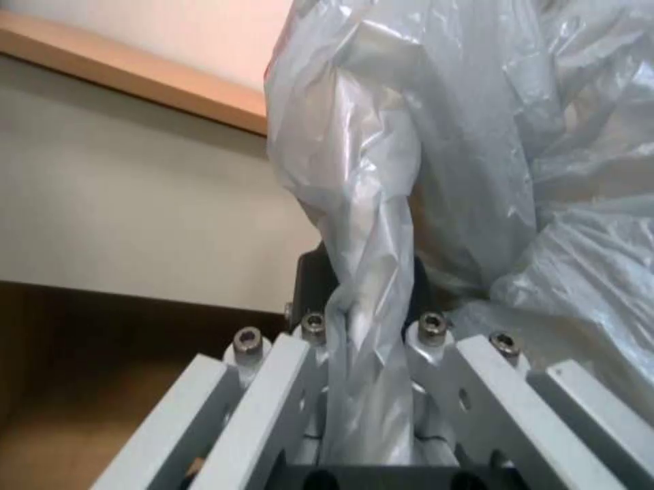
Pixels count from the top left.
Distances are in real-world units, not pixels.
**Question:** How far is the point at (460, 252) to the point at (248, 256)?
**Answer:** 24.1 cm.

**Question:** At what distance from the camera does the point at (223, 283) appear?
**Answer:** 34.5 cm.

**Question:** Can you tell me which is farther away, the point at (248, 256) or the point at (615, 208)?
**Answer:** The point at (248, 256).

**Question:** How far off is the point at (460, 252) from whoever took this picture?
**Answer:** 15.0 cm.

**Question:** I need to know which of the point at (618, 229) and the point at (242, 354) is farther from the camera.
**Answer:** The point at (618, 229).

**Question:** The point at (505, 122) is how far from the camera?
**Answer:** 12.7 cm.

